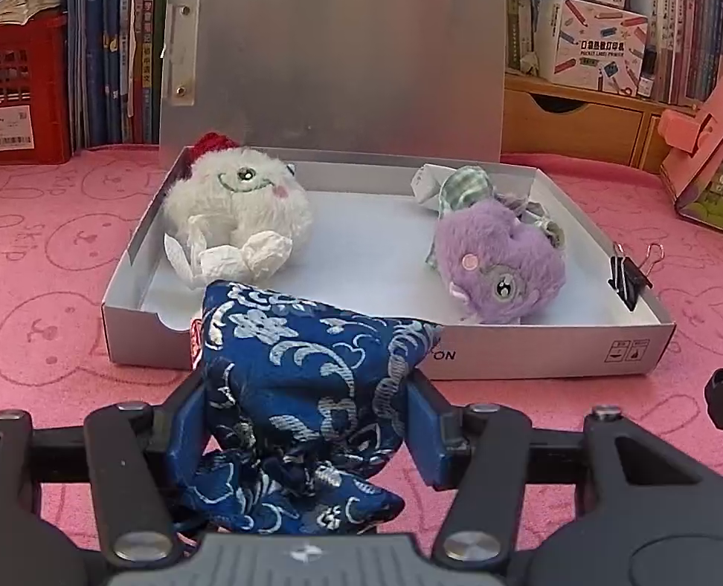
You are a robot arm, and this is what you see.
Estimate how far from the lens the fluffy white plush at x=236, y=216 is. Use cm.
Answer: 32.2 cm
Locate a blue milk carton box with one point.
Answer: not found
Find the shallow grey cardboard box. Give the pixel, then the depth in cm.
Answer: x=533, y=353, 27.6 cm
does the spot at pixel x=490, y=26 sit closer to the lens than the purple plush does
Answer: no
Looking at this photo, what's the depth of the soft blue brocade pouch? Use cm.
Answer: 13.5 cm
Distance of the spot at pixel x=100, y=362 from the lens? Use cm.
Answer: 25.6 cm
